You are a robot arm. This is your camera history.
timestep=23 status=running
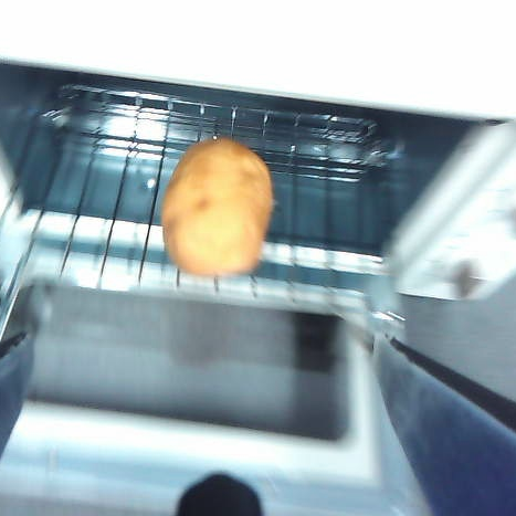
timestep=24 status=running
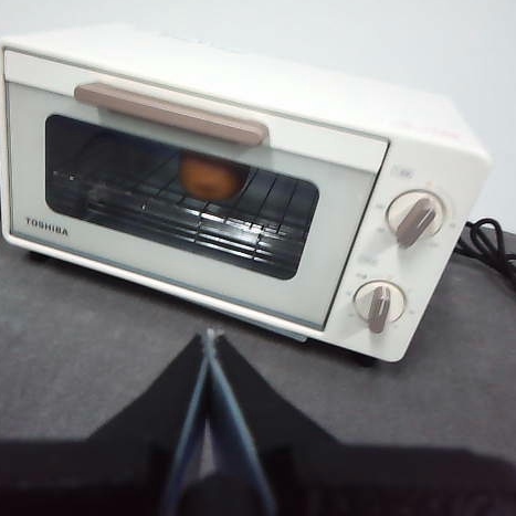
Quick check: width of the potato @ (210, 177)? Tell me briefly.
Just about 3.3 cm.
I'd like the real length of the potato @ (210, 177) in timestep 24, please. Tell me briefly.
About 4.9 cm.
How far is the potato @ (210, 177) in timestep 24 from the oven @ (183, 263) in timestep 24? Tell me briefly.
Roughly 8.1 cm.
